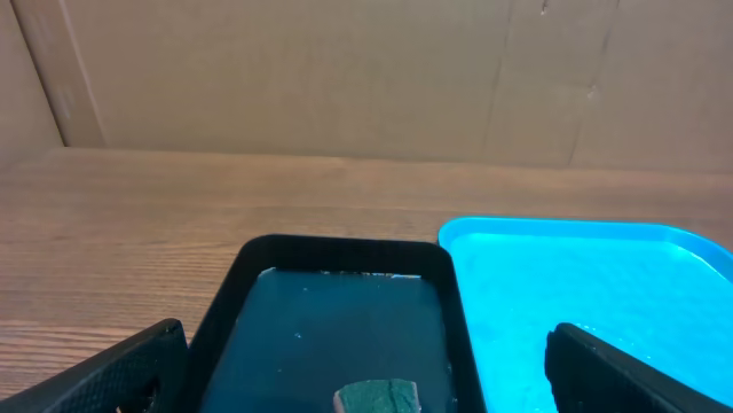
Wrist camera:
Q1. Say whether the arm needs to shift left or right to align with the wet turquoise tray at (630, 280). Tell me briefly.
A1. Easy: right.

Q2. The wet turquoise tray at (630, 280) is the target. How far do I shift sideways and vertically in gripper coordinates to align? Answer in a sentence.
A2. In the gripper's frame, pointing the fingers straight at the wet turquoise tray at (630, 280) calls for a shift of 0.258 meters right and 0.151 meters down.

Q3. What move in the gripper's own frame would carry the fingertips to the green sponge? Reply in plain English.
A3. 0.003 meters right, 0.128 meters down and 0.079 meters forward, relative to the hand.

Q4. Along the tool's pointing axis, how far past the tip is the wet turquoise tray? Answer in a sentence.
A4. I'd say 0.224 meters.

